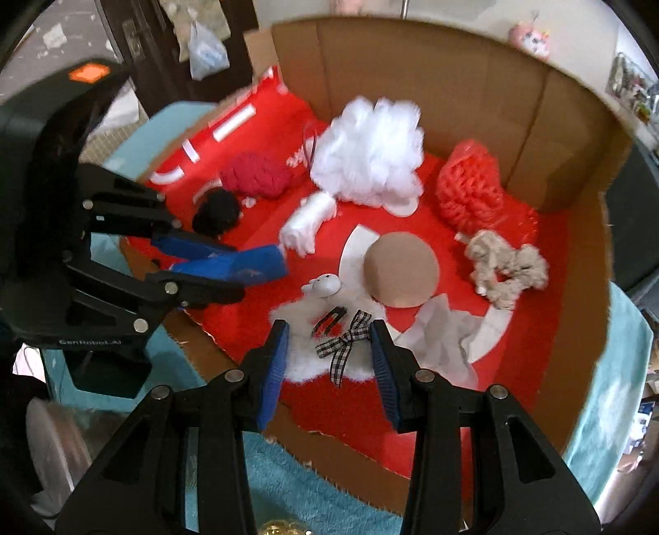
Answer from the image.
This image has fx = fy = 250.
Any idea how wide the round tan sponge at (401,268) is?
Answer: Just about 5.3 centimeters.
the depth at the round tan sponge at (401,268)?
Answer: Roughly 16.7 centimeters from the viewpoint.
